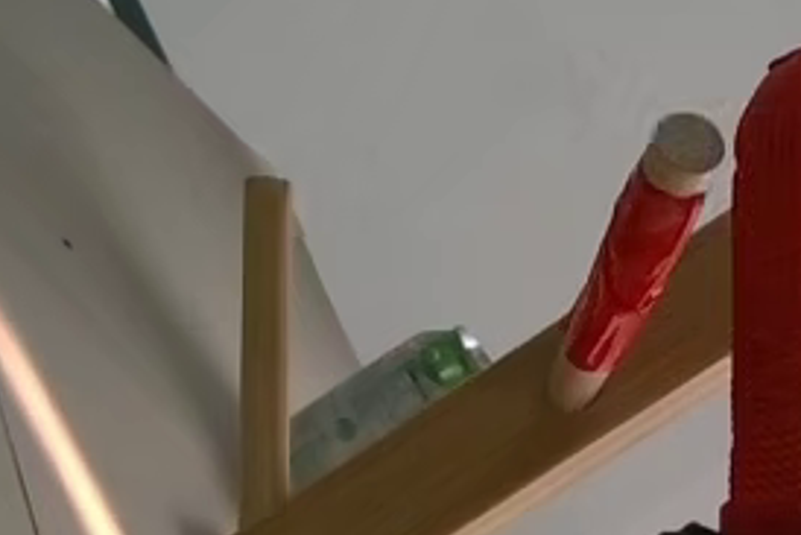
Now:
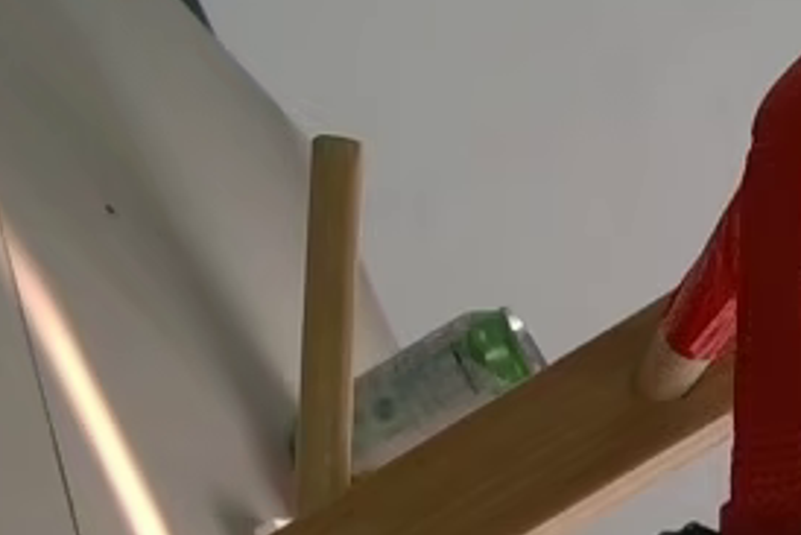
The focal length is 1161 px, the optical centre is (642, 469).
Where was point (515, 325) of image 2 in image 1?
[470, 344]
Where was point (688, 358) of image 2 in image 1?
[587, 370]
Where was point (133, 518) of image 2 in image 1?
out of view
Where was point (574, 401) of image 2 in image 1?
[491, 412]
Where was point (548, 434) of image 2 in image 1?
[468, 442]
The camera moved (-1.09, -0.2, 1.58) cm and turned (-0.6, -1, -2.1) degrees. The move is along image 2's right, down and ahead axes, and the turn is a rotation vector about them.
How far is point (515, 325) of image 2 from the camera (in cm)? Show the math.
Same point in image 1: (470, 344)
Lens distortion: small
Without the rotation = (470, 344) rotated by (0.6, 1, 2.1) degrees = (495, 326)
Shift in x = 495 - 515 = -20 px
Pixels from centre = 495 - 642 = -147 px
Depth = (focal length · move right - pixels from centre · move ahead) / shift = (1161 · (-1.09) - (-147) · 1.58) / (-20) = (-1265.49 - (-232.26)) / (-20) = -1033.23 / (-20) = 51.7 cm
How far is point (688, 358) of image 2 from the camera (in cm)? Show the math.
Same point in image 1: (587, 370)
Lens distortion: small
Without the rotation = (587, 370) rotated by (0.6, 1, 2.1) degrees = (611, 356)
Shift in x = 611 - 688 = -77 px
Pixels from centre = 611 - 642 = -31 px
Depth = (focal length · move right - pixels from centre · move ahead) / shift = (1161 · (-1.09) - (-31) · 1.58) / (-77) = (-1265.49 - (-48.98)) / (-77) = -1216.51 / (-77) = 15.8 cm
